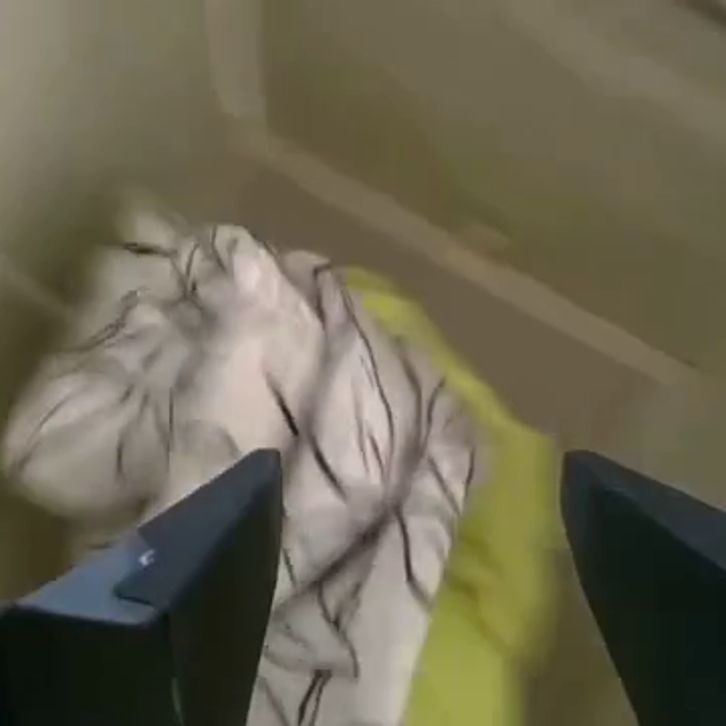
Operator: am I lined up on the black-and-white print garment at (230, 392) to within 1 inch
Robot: No
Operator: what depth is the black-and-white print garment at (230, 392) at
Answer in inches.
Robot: 7.5 inches
